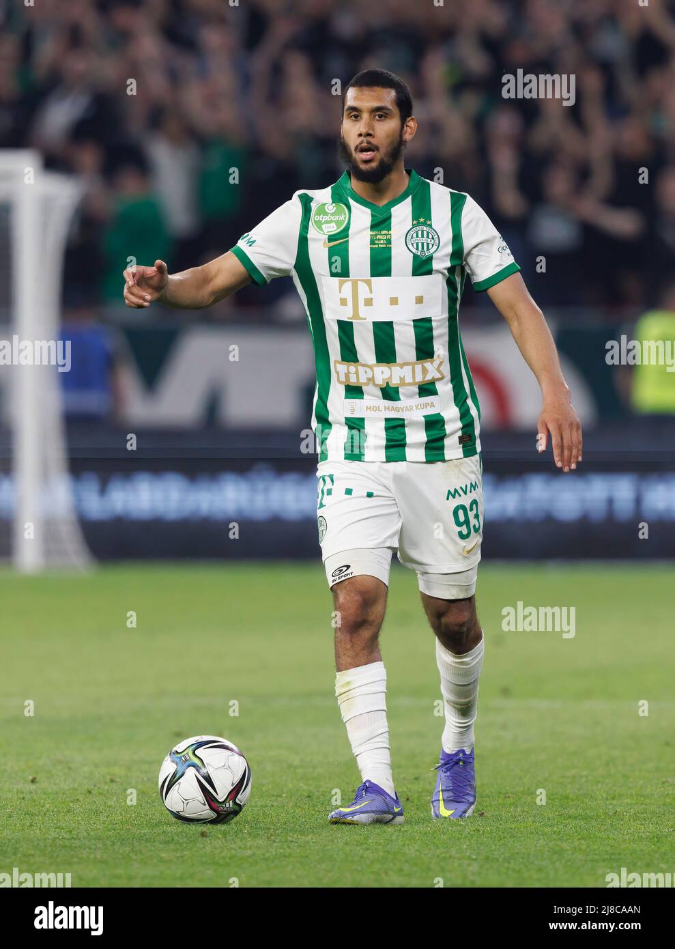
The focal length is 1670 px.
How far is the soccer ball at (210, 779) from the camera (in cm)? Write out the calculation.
Edges: (158, 779), (251, 779)
Physical size ≈ 29.9 cm
Size in the image = 251 − 158 = 93 px
Depth = focal length × physical size ÷ size in the image = 1670 × 29.9 ÷ 93 = 536.9 cm
